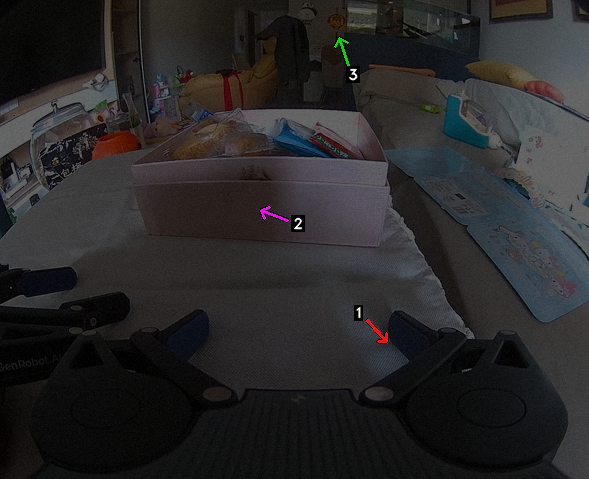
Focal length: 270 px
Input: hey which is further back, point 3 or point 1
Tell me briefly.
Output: Point 3 is the more distant one.
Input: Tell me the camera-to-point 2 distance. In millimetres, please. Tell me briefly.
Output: 192 mm, roughly.
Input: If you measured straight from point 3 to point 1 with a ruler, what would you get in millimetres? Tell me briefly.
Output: Straight line: 5389 mm.
